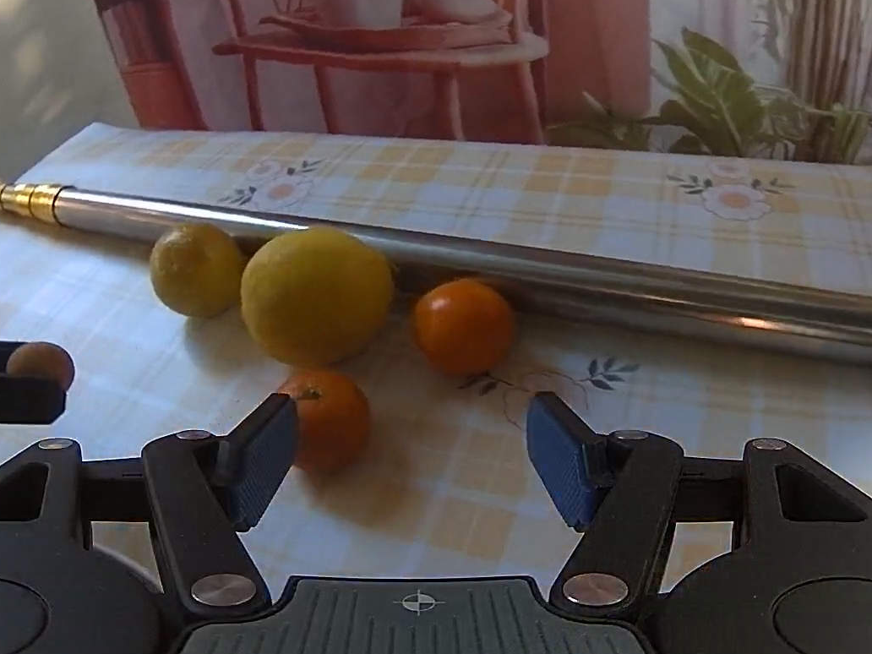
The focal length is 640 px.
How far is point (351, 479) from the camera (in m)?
0.217
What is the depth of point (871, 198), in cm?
28.4
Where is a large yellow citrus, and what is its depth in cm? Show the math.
Pixel: (315, 290)
Edge pixels: (242, 298), (391, 298)
Size in the image = 391 − 242 = 149 px
Real size ≈ 6.0 cm
Depth = focal length × real size / size in the image = 640 × 6.0 / 149 = 25.8 cm
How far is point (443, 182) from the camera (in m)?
0.368
